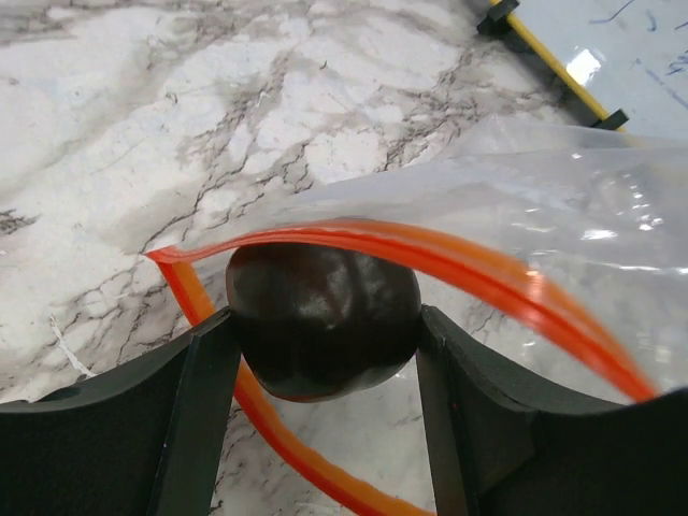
Operator: Would a 5 in slot accommodate the dark glossy fruit at pixel (326,317) widthwise? (Y/N)
Robot: Y
Operator: Tell me how far into the scene the dark glossy fruit at pixel (326,317) sits, measured from the camera. Report lengths in inches. No need to be exact.
Robot: 5 in
